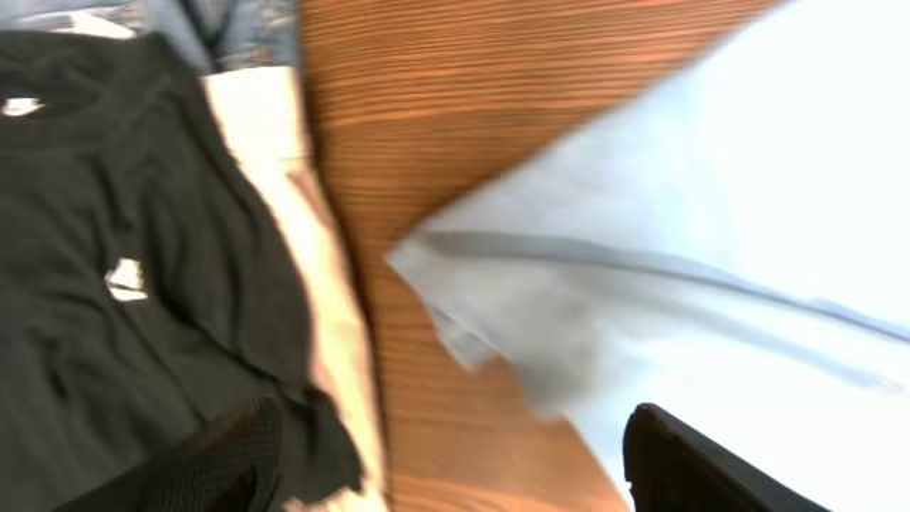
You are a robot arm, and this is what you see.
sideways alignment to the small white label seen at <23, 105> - Left: 8.9 inches
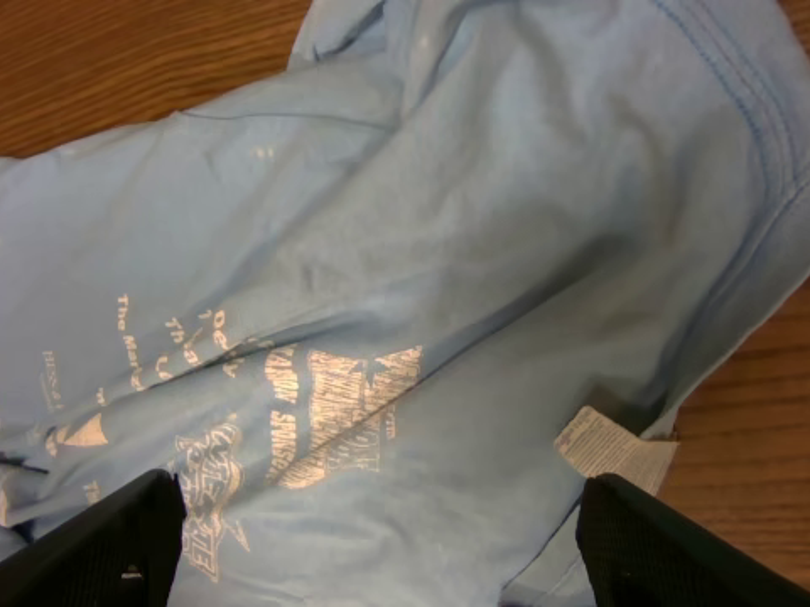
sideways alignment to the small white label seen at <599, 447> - Right: 3.3 inches
